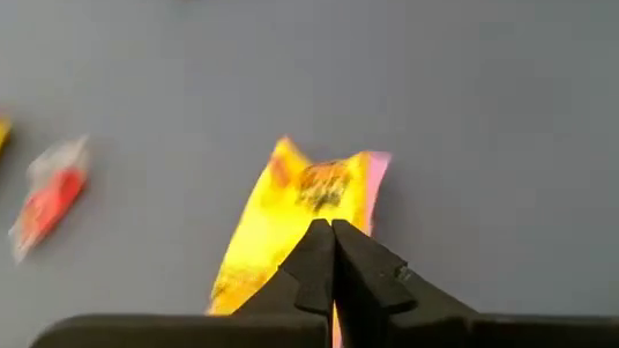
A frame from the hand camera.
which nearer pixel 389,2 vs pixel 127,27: Pixel 389,2
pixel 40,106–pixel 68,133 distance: 4.6 centimeters
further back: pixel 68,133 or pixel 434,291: Pixel 68,133
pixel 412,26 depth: 18.4 centimeters
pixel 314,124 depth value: 18.0 centimeters
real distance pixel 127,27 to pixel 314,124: 17.5 centimeters
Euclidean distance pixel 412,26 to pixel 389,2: 2.1 centimeters
